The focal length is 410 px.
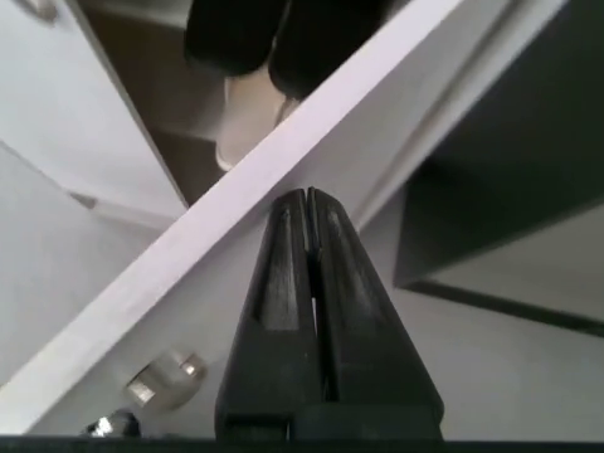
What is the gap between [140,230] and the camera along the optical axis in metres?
0.904

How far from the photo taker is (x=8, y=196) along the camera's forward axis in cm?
88.7

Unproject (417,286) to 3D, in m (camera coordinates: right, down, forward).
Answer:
(0.264, 0.139, 0.981)

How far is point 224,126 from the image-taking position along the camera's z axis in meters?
0.567

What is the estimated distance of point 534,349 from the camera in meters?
0.977

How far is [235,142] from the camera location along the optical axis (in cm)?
56.7

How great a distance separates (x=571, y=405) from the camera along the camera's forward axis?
955mm

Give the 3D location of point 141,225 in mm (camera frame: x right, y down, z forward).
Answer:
(-365, -2, 902)

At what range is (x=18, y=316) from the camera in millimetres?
838

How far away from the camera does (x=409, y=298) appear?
0.991 m

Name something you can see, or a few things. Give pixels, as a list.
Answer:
- white door panel (253, 239)
